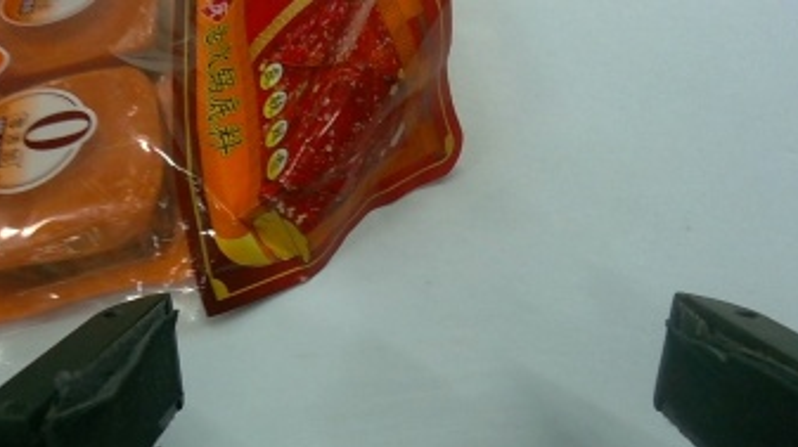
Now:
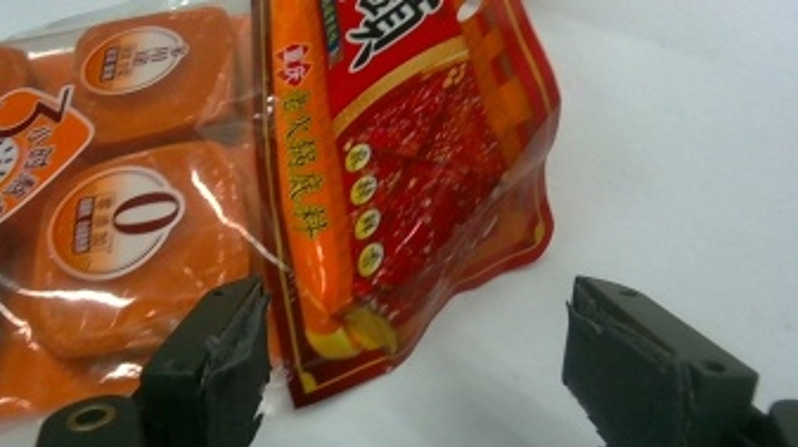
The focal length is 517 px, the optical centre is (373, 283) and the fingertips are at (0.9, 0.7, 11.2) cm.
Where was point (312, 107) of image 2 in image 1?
[232, 37]
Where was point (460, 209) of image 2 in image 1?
[359, 106]
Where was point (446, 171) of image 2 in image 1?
[343, 69]
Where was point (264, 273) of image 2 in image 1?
[174, 184]
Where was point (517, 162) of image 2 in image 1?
[413, 59]
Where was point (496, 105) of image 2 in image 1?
[389, 2]
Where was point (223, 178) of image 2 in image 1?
[138, 99]
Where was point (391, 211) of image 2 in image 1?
[297, 117]
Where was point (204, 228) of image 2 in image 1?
[117, 144]
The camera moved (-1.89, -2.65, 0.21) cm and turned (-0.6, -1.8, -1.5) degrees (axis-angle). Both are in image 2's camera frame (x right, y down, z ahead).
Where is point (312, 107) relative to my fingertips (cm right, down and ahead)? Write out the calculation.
Same point in image 1: (232, 37)
Lens distortion: small
With the camera's turn undone = (232, 37) rotated by (0.6, 1.8, 1.5) degrees = (255, 29)
Disparity in y = 29 − 107 = -78 px
Pixels from centre = 29 − 283 = -254 px
Depth = (focal length × move down − pixels from centre × move ahead) ÷ disparity = (517 × (-2.65) − (-254) × 0.21) ÷ (-78) = (-1370.05 − (-53.34)) ÷ (-78) = -1316.71 ÷ (-78) = 16.9 cm
Right of the camera = (x − centre x) × depth ÷ focal length = (312 − 373) × 16.9 ÷ 517 = -2.0 cm
Down from the camera = (y − centre y) × depth ÷ focal length = (107 − 283) × 16.9 ÷ 517 = -5.8 cm
Offset = (right, down, depth) − fingertips = (-2.0, -5.8, 16.9) − (0.9, 0.7, 11.2) = (-2.9, -6.5, 5.7) cm
Between the fingers? no
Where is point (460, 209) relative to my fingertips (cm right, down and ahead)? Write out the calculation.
Same point in image 1: (359, 106)
Lens distortion: small
With the camera's turn undone = (359, 106) rotated by (0.6, 1.8, 1.5) degrees = (380, 100)
Disparity in y = 100 − 209 = -109 px
Pixels from centre = 100 − 283 = -183 px
Depth = (focal length × move down − pixels from centre × move ahead) ÷ disparity = (517 × (-2.65) − (-183) × 0.21) ÷ (-109) = (-1370.05 − (-38.43)) ÷ (-109) = -1331.62 ÷ (-109) = 12.2 cm
Right of the camera = (x − centre x) × depth ÷ focal length = (460 − 373) × 12.2 ÷ 517 = 2.1 cm
Down from the camera = (y − centre y) × depth ÷ focal length = (209 − 283) × 12.2 ÷ 517 = -1.7 cm
Offset = (right, down, depth) − fingertips = (2.1, -1.7, 12.2) − (0.9, 0.7, 11.2) = (1.2, -2.4, 1.0) cm
Between the fingers? no
